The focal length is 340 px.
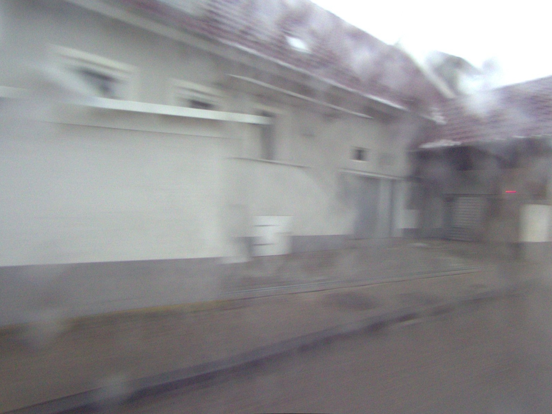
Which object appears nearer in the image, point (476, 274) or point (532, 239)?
point (476, 274)

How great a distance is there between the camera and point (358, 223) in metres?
12.0

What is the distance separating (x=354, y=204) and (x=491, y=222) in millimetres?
7033

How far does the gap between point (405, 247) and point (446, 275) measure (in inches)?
112

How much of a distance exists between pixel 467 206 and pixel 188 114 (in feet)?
41.5

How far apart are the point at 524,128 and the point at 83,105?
36.9ft

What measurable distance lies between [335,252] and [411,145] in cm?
671

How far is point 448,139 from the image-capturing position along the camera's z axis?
11455 millimetres

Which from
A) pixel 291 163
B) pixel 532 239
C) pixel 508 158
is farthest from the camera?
pixel 508 158

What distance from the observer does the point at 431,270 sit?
6930 millimetres

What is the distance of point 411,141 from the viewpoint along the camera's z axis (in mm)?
12817

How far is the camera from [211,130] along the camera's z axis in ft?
15.0

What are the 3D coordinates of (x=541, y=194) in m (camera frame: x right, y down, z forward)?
(7.81, -0.35, 9.53)

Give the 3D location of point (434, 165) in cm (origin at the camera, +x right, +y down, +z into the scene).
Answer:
(701, -174, 1457)

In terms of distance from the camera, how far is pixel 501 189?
12.4m

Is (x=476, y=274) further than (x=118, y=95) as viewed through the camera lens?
Yes

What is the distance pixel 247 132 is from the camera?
884 centimetres

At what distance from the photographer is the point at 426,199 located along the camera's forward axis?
1440 centimetres

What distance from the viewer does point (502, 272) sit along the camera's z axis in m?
7.24

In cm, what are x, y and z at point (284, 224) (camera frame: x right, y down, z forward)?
(22, 41, 828)

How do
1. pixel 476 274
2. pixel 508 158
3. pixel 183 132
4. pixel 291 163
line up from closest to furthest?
pixel 183 132 → pixel 476 274 → pixel 291 163 → pixel 508 158

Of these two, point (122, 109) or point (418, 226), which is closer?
point (122, 109)

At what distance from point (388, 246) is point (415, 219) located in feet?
16.3
